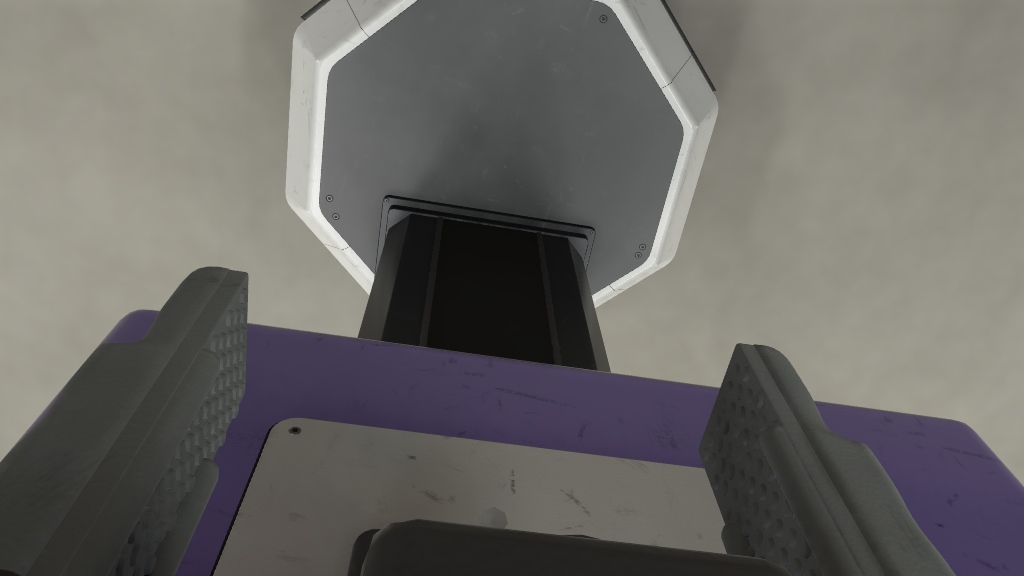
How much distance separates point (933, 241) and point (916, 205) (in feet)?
0.240

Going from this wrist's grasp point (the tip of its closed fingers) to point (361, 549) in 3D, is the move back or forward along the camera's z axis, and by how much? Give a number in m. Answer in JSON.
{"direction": "forward", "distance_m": 0.037}

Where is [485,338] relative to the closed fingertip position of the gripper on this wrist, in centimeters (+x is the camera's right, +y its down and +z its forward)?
(-1.8, 2.8, 51.4)

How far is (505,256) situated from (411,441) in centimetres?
59.5

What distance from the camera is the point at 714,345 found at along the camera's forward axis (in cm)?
129.5

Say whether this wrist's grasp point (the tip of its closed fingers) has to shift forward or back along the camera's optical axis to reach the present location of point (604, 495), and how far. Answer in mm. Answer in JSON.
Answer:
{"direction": "forward", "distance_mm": 75}

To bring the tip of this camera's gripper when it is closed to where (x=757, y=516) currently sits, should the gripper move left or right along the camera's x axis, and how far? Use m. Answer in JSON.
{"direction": "right", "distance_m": 0.047}

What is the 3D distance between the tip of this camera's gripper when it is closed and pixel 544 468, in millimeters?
91

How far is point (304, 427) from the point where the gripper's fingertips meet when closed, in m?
0.101

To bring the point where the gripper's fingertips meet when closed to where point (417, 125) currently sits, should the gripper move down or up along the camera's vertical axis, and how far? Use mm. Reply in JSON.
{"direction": "up", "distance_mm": 194}

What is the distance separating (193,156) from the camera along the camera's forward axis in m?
1.124

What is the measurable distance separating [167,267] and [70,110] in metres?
0.258

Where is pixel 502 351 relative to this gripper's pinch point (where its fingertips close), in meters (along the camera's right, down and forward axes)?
(-0.003, 0.038, 0.500)

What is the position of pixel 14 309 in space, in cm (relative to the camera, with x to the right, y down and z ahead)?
(-78.2, 3.4, 122.9)

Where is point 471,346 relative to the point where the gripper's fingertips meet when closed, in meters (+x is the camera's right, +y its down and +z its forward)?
(-0.029, 0.033, 0.498)

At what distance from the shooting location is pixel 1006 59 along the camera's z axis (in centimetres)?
109.2

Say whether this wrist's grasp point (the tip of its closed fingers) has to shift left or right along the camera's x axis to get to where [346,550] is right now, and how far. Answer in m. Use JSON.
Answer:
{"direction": "left", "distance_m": 0.037}

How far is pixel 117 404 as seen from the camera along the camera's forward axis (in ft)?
0.346

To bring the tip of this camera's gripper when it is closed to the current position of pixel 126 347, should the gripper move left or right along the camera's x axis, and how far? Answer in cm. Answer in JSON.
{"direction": "left", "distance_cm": 5.3}

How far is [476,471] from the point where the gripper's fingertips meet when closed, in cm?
8.4
